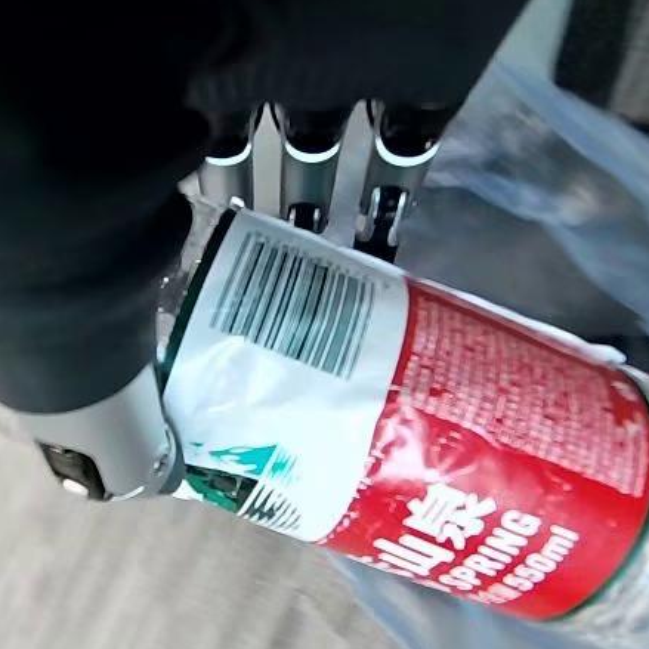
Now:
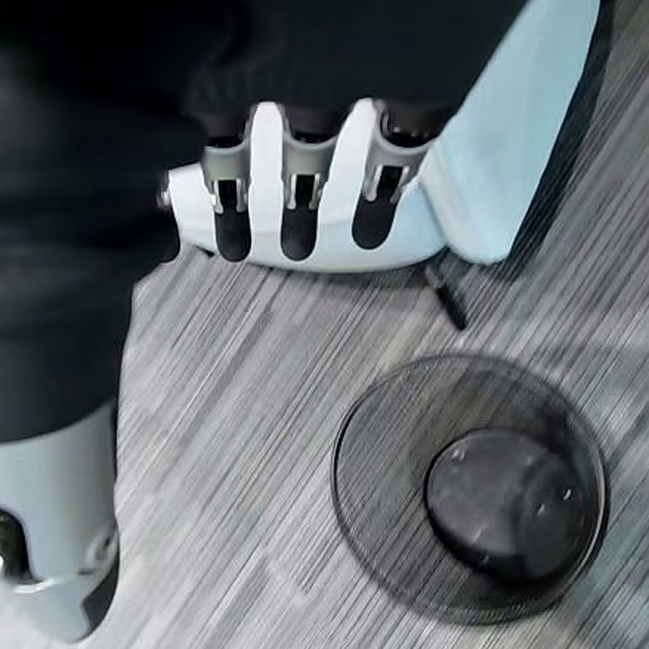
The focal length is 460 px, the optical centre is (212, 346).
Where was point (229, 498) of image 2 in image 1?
hidden
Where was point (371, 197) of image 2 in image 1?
on the gripper
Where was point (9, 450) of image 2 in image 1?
on the gripper
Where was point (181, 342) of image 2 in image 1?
hidden
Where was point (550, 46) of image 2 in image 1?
out of view
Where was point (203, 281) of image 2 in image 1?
hidden
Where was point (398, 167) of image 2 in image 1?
on the gripper
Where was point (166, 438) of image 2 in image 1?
hidden
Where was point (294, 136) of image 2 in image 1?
on the gripper
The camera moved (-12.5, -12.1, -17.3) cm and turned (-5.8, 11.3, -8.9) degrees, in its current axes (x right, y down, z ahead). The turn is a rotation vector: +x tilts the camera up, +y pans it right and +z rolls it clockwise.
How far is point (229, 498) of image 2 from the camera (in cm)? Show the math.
Match in image 1: hidden, so can't triangulate
Depth by eye ~ 77.3 cm
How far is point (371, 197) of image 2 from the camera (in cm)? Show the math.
Match in image 1: it moves with the camera, so can't triangulate
Depth by eye ~ 15.9 cm
